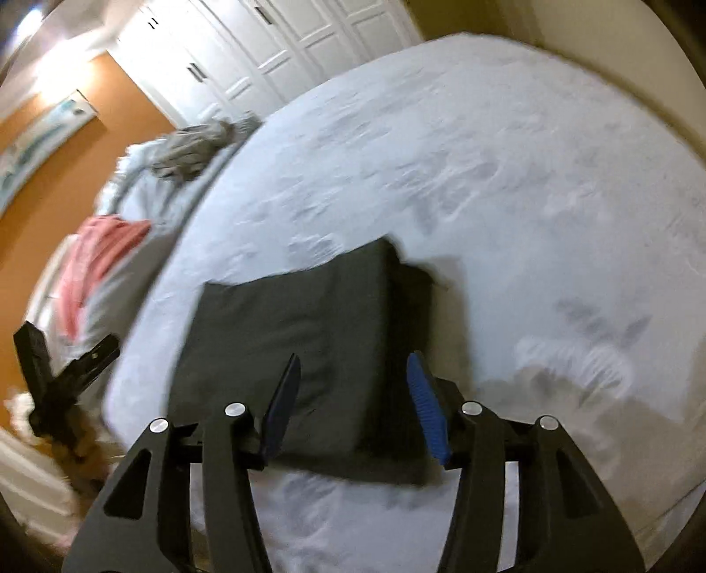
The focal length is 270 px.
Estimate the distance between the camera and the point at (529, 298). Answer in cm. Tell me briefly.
It's about 16.9 cm away.
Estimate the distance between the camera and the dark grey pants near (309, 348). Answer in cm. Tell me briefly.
It's about 20.2 cm away.
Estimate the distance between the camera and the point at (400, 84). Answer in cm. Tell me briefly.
It's about 59.6 cm away.
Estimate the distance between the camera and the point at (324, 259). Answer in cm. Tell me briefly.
It's about 31.2 cm away.
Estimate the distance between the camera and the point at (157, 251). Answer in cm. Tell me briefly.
It's about 73.9 cm away.
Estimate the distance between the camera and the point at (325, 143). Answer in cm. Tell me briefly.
It's about 54.2 cm away.
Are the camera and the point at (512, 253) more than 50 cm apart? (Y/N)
N
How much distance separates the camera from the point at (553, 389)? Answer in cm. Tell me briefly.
That's 12.8 cm.
